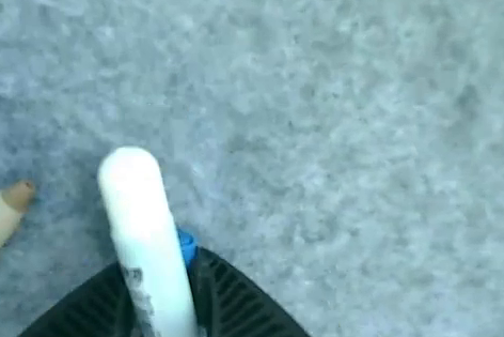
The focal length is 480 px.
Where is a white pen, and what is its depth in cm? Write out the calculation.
Position in the image: (143, 239)
Edge pixels: (131, 299), (188, 282)
Span in the image = √((188 - 131)² + (299 - 282)²) = 59 px
Real span ≈ 1.3 cm
Distance = focal length × real span / span in the image = 480 × 1.3 / 59 = 10.6 cm
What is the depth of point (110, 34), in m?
0.102
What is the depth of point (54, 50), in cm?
10.3
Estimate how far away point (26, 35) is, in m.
0.102
